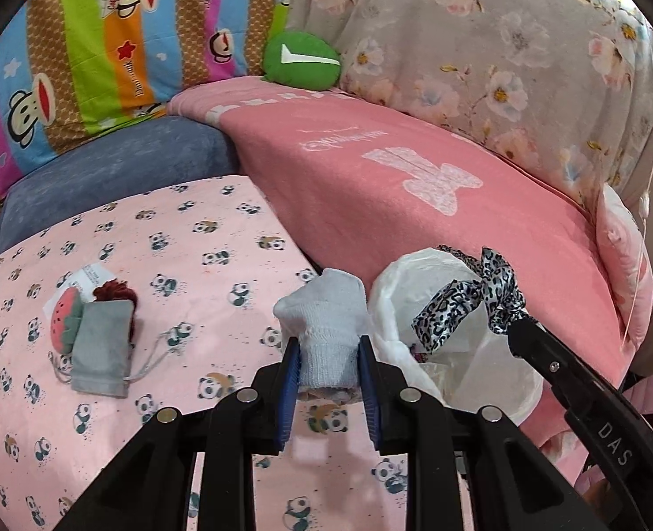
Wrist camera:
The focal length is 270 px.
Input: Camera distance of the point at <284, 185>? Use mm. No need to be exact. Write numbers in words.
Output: Five hundred seventy-two millimetres
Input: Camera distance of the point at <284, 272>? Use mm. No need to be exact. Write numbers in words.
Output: Three hundred twenty-two millimetres
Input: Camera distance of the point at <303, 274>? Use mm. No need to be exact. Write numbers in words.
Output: Three hundred twenty-four millimetres
